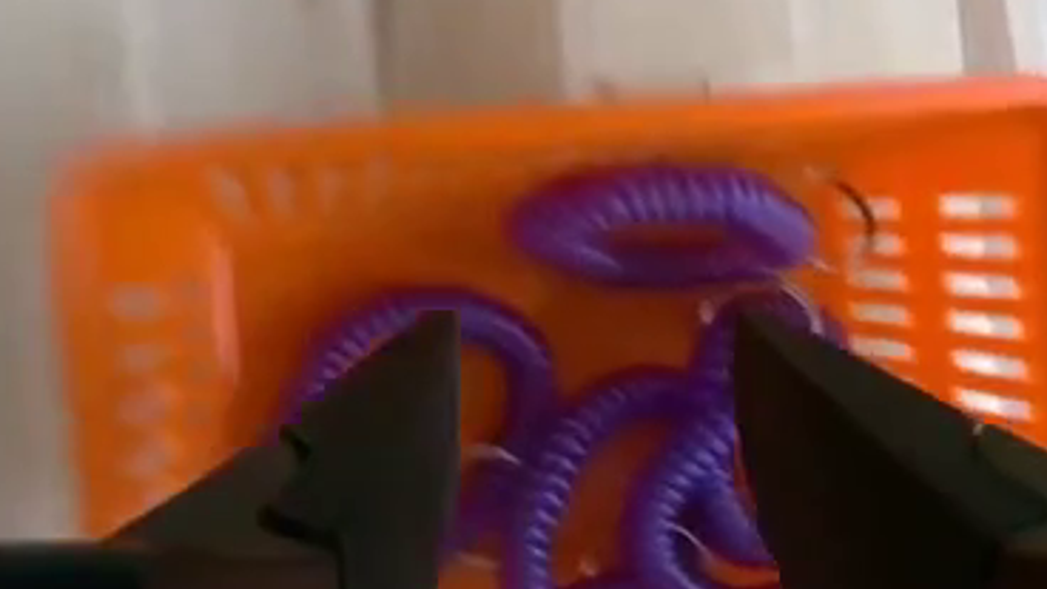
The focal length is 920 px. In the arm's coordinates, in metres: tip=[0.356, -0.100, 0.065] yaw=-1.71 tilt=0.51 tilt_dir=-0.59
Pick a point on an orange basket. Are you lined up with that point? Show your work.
Orange basket: at (231, 231)
Going straight down, the gripper lands at: (499, 316)
Error right in the image ≈ -0.048 m
Error up in the image ≈ 0.014 m
Image right, in the arm's axes = (cos(yaw), sin(yaw)) = (cos(-1.71), sin(-1.71)) = (-0.139, -0.990)
Image up, in the arm's axes = (-sin(yaw), cos(yaw)) = (0.990, -0.139)
Move = error right × image right + error up × image up = -0.048 × (-0.139, -0.990) + 0.014 × (0.990, -0.139) = (0.021, 0.046) m
Target = tip + move = (0.356, -0.100) + (0.021, 0.046) = (0.377, -0.054) m
Length of the move = √(0.021² + 0.046²) = 0.051 m
Lined up (within 0.02 m)? 0.051 ≥ 0.02, so no
